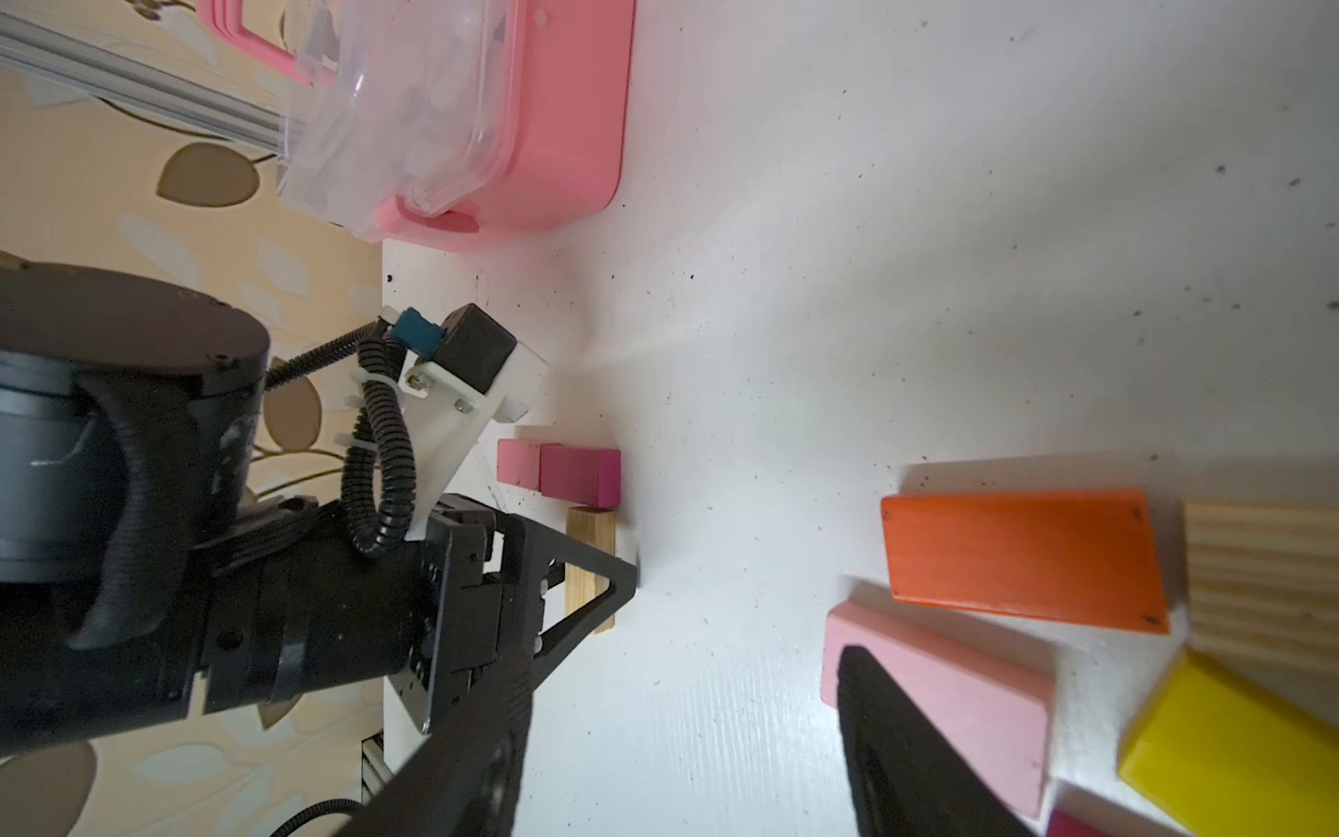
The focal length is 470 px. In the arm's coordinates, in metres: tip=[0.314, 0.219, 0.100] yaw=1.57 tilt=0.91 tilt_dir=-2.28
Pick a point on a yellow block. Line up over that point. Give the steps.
Yellow block: pixel (1224, 754)
Where the gripper would land: (869, 586)
Offset right in the picture ≈ 0.078 m
Offset up in the picture ≈ -0.014 m
Picture right, in the arm's axes = (cos(yaw), sin(yaw)) = (cos(1.57), sin(1.57)) = (0.001, 1.000)
Picture up, in the arm's axes = (-sin(yaw), cos(yaw)) = (-1.000, 0.001)
Move = offset right * picture right + offset up * picture up = 0.078 * (0.001, 1.000) + (-0.014) * (-1.000, 0.001) = (0.014, 0.078) m
Goal = tip + move = (0.314, 0.219) + (0.014, 0.078) = (0.328, 0.297) m
Length of the move = sqrt(0.014^2 + 0.078^2) = 0.079 m
Lined up to begin with (within 0.02 m)? 0.079 >= 0.02, so no
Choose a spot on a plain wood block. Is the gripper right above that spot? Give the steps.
Plain wood block: pixel (593, 524)
Where the gripper would land: (869, 586)
Offset right in the picture ≈ -0.142 m
Offset up in the picture ≈ 0.005 m
Picture right, in the arm's axes = (cos(yaw), sin(yaw)) = (cos(1.57), sin(1.57)) = (0.001, 1.000)
Picture up, in the arm's axes = (-sin(yaw), cos(yaw)) = (-1.000, 0.001)
Move = offset right * picture right + offset up * picture up = -0.142 * (0.001, 1.000) + 0.005 * (-1.000, 0.001) = (-0.005, -0.142) m
Goal = tip + move = (0.314, 0.219) + (-0.005, -0.142) = (0.309, 0.077) m
Length of the move = sqrt((-0.005)^2 + (-0.142)^2) = 0.142 m
Lined up (within 0.02 m)? 0.142 >= 0.02, so no
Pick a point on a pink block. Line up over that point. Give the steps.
Pink block: pixel (579, 472)
Where the gripper would land: (869, 586)
Offset right in the picture ≈ -0.154 m
Offset up in the picture ≈ 0.030 m
Picture right, in the arm's axes = (cos(yaw), sin(yaw)) = (cos(1.57), sin(1.57)) = (0.001, 1.000)
Picture up, in the arm's axes = (-sin(yaw), cos(yaw)) = (-1.000, 0.001)
Move = offset right * picture right + offset up * picture up = -0.154 * (0.001, 1.000) + 0.030 * (-1.000, 0.001) = (-0.030, -0.154) m
Goal = tip + move = (0.314, 0.219) + (-0.030, -0.154) = (0.284, 0.065) m
Length of the move = sqrt((-0.030)^2 + (-0.154)^2) = 0.157 m
Lined up to begin with (within 0.02 m)? 0.157 >= 0.02, so no
